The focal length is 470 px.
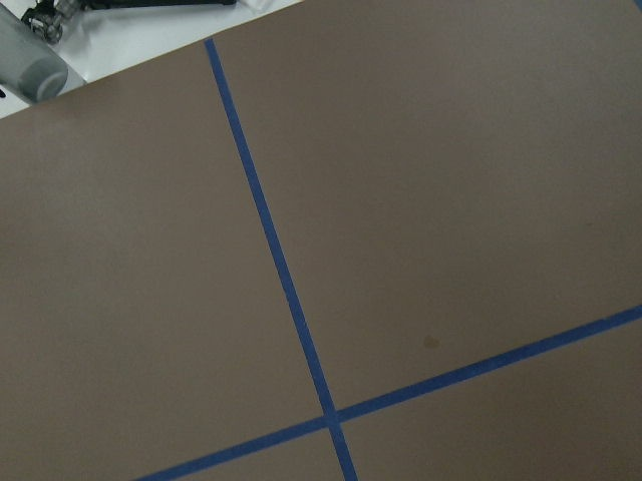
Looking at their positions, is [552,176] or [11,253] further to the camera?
[11,253]

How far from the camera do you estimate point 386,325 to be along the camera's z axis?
39.5 cm

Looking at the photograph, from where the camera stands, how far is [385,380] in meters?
0.385

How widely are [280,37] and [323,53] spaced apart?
5.0 centimetres

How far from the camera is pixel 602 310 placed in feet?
1.233

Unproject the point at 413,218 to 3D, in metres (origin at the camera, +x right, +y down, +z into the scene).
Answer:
(0.082, -0.021, 0.413)

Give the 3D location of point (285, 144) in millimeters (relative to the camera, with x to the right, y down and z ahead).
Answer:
(-35, -94, 445)

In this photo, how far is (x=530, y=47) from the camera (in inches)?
17.17

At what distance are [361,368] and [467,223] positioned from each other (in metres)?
0.154

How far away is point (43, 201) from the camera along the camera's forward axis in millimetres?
465

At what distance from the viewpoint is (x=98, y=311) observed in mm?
431

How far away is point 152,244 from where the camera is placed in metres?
0.440

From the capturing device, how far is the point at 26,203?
0.467 meters

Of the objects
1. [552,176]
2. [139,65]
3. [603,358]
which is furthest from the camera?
[139,65]

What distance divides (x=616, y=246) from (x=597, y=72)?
0.162m

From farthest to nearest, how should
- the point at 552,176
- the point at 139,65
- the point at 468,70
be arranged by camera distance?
1. the point at 139,65
2. the point at 468,70
3. the point at 552,176

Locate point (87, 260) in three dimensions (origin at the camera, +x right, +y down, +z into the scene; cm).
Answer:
(-22.3, 1.6, 44.4)

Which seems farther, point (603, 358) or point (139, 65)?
point (139, 65)

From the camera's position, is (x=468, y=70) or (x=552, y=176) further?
(x=468, y=70)

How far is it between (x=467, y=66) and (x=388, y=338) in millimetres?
264

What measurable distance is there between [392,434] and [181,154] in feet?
1.051

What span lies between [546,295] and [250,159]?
288mm

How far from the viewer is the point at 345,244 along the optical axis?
0.416 meters
